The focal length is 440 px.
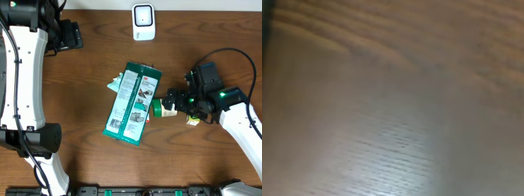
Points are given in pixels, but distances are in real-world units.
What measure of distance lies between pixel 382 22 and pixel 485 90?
0.342 ft

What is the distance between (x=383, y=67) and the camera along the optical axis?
1.249 ft

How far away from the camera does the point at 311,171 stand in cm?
40.4

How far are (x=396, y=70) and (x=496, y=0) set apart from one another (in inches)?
4.03

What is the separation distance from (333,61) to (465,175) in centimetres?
15.0

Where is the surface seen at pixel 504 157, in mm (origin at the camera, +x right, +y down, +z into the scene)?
(97, 52, 370)

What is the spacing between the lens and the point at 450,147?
378mm

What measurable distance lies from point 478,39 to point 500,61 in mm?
26

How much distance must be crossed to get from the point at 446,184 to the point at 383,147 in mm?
64

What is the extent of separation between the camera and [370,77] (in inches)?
15.11

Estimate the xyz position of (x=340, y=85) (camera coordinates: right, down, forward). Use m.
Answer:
(-0.042, -0.011, 0.390)

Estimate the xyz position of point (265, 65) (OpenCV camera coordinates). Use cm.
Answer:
(-10.5, -2.8, 39.9)

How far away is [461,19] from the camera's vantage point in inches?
14.30

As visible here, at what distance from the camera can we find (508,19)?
356 mm

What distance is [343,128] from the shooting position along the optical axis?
39.4 cm

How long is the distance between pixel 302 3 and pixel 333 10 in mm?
26

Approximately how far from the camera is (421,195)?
38.8cm

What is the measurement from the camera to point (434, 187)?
0.385 metres
